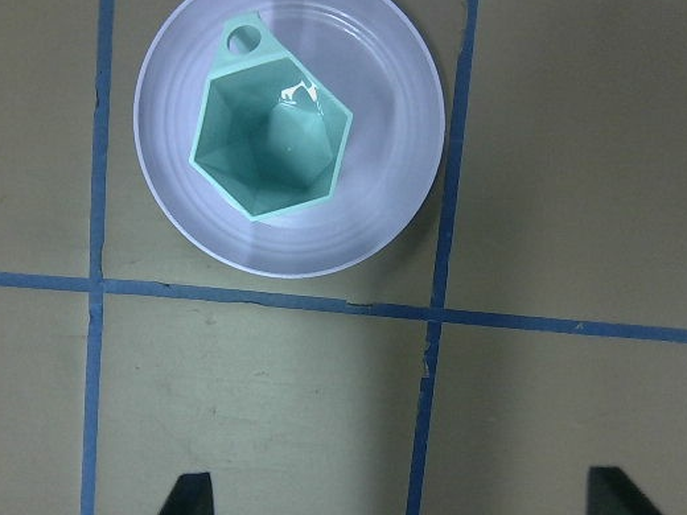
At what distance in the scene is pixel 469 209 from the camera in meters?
0.429

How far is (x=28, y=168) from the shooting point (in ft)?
1.413

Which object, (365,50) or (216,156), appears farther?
(365,50)

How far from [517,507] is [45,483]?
1.160 ft

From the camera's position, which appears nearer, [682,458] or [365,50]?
[365,50]

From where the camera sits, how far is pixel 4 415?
453 mm

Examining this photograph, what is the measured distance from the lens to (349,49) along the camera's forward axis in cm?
41.2

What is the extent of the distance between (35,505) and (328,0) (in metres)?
0.422

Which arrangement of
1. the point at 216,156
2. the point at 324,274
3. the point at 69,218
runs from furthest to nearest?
the point at 69,218 > the point at 324,274 > the point at 216,156

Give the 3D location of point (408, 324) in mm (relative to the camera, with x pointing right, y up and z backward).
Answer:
(47, -48, -440)

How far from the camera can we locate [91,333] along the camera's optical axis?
1.458 feet

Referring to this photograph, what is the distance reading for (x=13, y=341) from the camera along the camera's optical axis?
446 millimetres

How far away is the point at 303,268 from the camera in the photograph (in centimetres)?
41.7

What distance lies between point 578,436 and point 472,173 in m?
0.209

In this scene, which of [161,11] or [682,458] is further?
[682,458]

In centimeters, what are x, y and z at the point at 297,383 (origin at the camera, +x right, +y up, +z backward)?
(-3.3, -9.2, -44.7)

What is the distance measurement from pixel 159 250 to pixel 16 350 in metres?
0.130

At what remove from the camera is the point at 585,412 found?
446mm

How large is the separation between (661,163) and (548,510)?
0.871 feet

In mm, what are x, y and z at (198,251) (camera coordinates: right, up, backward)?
(-103, 4, -436)

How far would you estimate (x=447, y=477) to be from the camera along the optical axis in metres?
0.454

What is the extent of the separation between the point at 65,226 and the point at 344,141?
23.1 centimetres

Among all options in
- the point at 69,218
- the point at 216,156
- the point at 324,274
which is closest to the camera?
the point at 216,156
